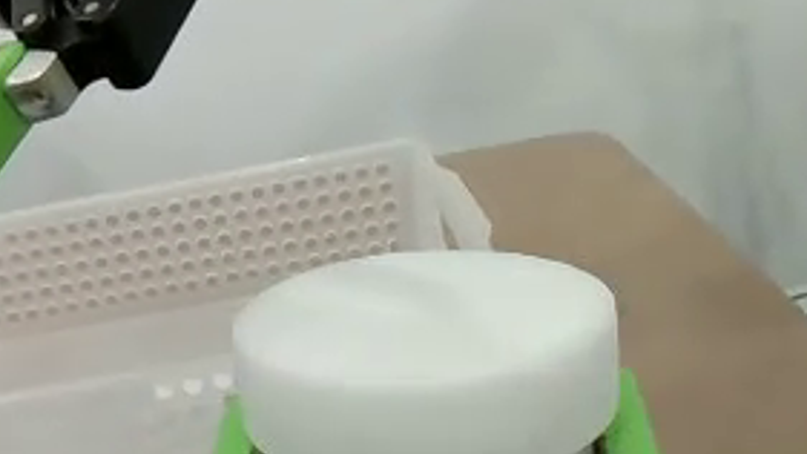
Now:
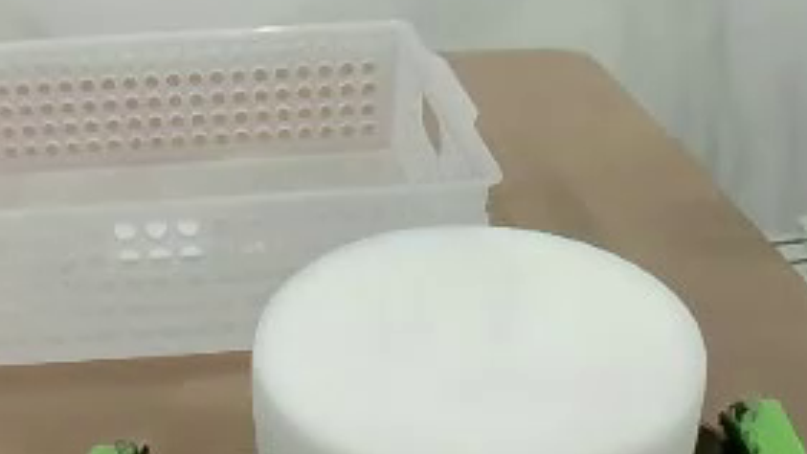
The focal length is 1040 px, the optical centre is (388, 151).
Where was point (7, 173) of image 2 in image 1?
[51, 331]
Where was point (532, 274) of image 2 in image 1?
moved
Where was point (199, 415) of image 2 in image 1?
out of view
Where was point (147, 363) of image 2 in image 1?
out of view
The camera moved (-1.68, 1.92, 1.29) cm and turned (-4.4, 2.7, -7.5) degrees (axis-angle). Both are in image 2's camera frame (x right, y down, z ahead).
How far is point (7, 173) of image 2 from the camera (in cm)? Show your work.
Match in image 1: (51, 331)
Lens distortion: too large to triangulate
Depth ≈ 55.0 cm
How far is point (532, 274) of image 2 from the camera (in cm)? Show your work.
Match in image 1: it moved, so can't triangulate
Depth ≈ 14.2 cm
